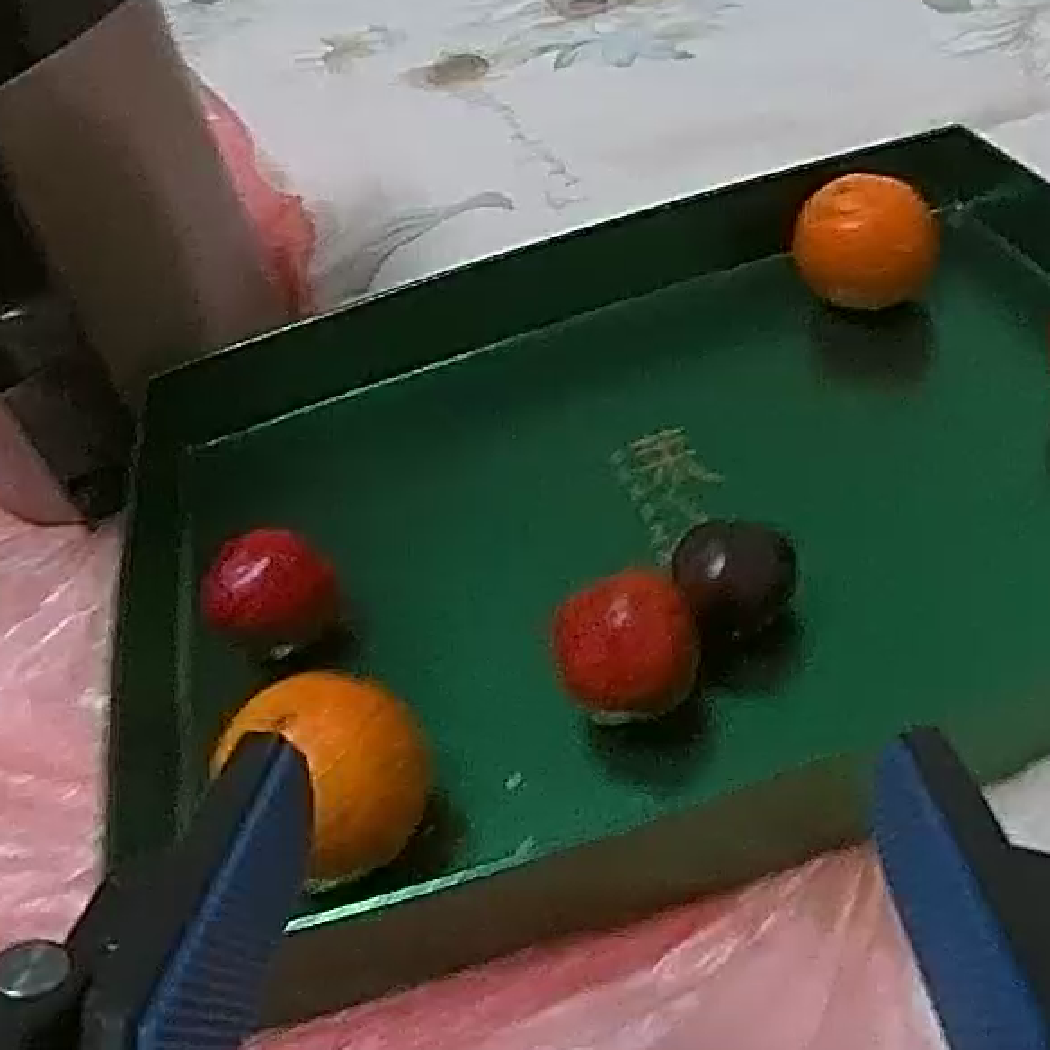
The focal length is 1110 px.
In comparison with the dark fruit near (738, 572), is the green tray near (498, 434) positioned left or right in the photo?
left
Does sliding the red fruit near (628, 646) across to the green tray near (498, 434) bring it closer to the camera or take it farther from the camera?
farther
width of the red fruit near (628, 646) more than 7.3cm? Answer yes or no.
no
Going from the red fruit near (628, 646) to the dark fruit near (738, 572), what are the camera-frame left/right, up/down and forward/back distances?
right 2.5cm / up 1.3cm / forward 1.7cm
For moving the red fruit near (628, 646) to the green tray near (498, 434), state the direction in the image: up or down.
up
